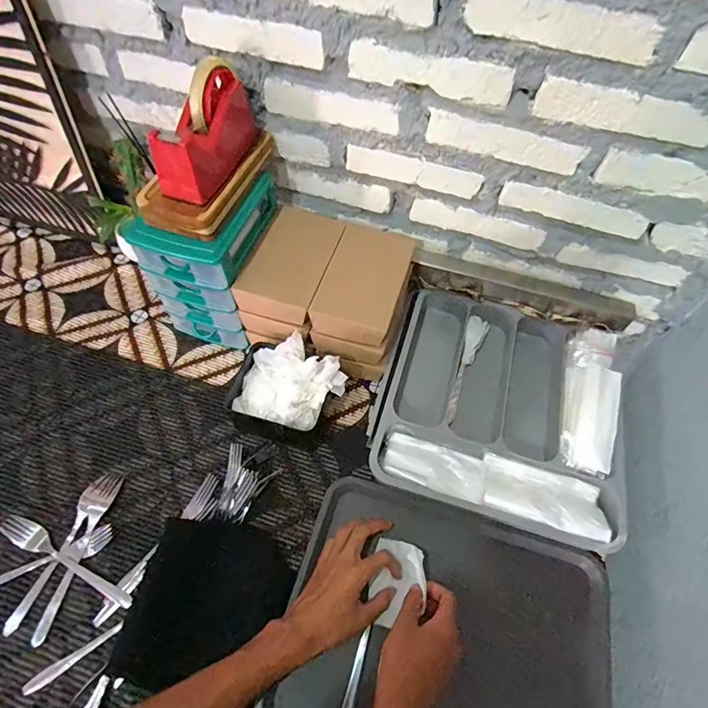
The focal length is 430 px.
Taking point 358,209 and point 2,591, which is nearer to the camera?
point 2,591

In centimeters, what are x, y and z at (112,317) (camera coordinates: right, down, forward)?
(-40.9, -6.2, 73.6)

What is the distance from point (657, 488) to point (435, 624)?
0.403 m

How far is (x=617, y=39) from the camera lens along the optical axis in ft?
1.412

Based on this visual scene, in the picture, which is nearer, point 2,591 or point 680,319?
point 2,591

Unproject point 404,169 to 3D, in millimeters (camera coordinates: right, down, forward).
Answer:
(72, -260, 611)

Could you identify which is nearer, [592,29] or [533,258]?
[592,29]

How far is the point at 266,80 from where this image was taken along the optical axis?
568 mm

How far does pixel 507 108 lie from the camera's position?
0.508m

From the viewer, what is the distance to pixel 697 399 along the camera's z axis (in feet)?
1.973

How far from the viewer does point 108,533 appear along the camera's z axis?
542 mm

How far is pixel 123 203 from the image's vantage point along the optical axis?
74.7 centimetres

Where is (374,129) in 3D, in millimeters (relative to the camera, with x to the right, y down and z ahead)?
(27, -298, 576)

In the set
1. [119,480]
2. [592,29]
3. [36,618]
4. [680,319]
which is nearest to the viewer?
[592,29]

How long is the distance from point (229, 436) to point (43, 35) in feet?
1.958

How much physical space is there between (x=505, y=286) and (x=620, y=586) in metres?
0.471

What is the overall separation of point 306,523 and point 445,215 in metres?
0.483

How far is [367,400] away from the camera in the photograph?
0.672 meters

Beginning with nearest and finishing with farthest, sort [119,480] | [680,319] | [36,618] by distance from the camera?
[36,618] → [119,480] → [680,319]

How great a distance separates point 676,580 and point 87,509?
740 mm

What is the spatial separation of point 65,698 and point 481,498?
0.507 m

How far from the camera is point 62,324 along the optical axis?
0.713 m

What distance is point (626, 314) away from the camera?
0.664 meters
